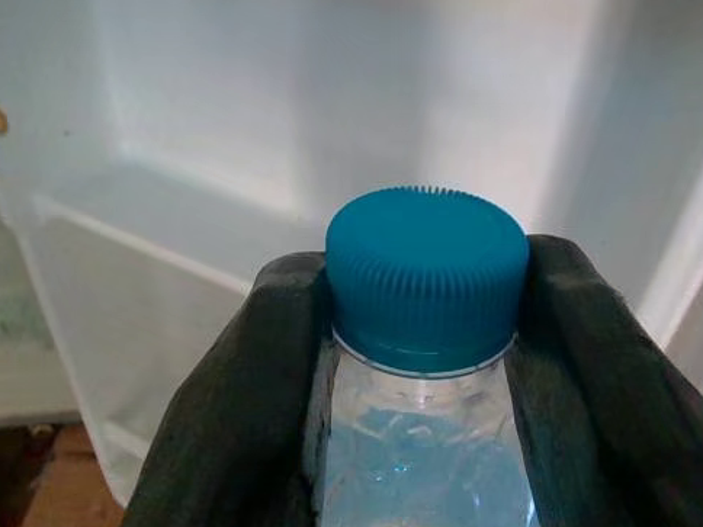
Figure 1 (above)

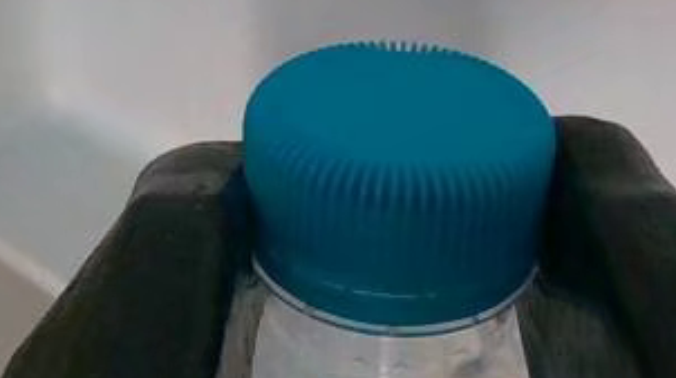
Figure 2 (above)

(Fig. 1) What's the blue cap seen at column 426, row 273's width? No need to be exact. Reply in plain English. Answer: That'd be about 3 centimetres.
